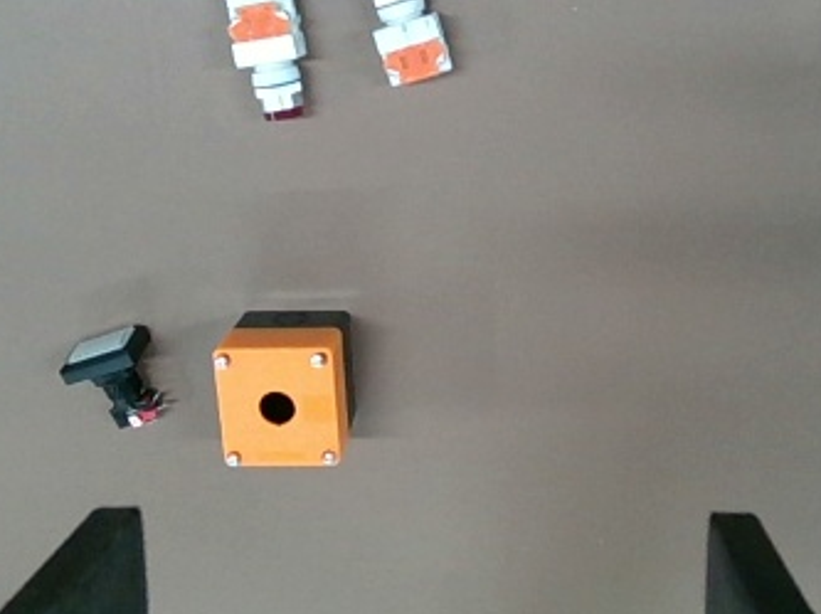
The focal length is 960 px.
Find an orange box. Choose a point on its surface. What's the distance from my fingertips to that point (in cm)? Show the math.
Where the fingertips would meet: pixel (426, 566), depth ≈ 16.4 cm
Orange box: pixel (284, 366), depth ≈ 56.5 cm
Ahead = object depth − fingertip depth = 56.5 − 16.4 = 40.1 cm
Right of the fingertips ≈ -10.9 cm
Down from the fingertips ≈ 3.3 cm
Total distance = √(ahead² + right² + down²) = √(40.1² + (-10.9)² + 3.3²) = 41.7 cm
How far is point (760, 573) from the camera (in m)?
0.128
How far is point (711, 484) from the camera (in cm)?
64.4
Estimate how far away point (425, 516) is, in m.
0.657
